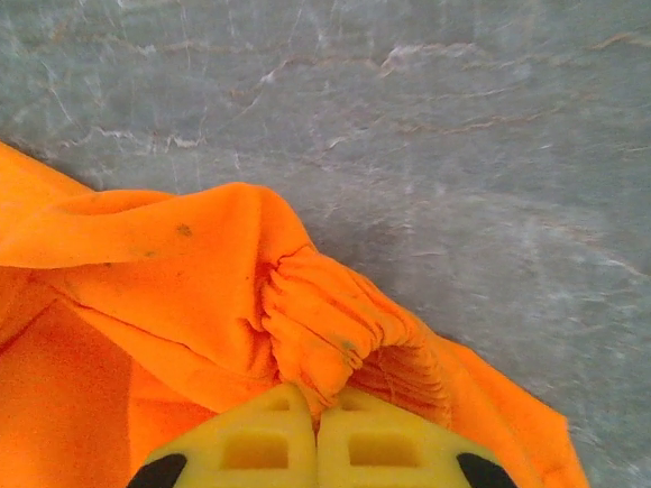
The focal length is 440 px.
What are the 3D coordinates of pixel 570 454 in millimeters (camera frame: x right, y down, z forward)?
(90, 77, 161)

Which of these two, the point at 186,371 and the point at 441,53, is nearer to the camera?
the point at 186,371

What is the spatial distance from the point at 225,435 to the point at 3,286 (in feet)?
0.38

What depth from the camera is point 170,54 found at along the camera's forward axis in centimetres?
18.1

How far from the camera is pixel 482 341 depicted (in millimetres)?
169

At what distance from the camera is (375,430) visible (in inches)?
2.82

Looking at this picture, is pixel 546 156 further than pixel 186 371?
Yes

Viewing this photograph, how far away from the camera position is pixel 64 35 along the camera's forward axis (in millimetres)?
184

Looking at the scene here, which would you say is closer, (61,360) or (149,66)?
(61,360)

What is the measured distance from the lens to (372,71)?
17.4 cm

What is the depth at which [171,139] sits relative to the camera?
180 mm

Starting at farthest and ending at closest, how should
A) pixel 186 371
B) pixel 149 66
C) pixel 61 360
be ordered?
pixel 149 66 > pixel 61 360 > pixel 186 371

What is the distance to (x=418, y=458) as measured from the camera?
6.7 cm

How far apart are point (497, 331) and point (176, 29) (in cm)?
17.8

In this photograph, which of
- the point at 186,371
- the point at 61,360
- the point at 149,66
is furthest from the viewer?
the point at 149,66

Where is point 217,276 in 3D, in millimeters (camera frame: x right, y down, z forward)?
(-31, 9, 126)

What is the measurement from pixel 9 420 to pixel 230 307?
0.325 feet

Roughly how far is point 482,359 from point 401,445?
104 mm

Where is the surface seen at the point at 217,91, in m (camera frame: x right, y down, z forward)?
(-0.045, -0.063, 0.179)

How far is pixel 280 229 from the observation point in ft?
0.41

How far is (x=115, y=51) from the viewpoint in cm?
18.3

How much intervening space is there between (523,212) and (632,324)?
0.06 meters

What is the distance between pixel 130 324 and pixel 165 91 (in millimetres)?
98
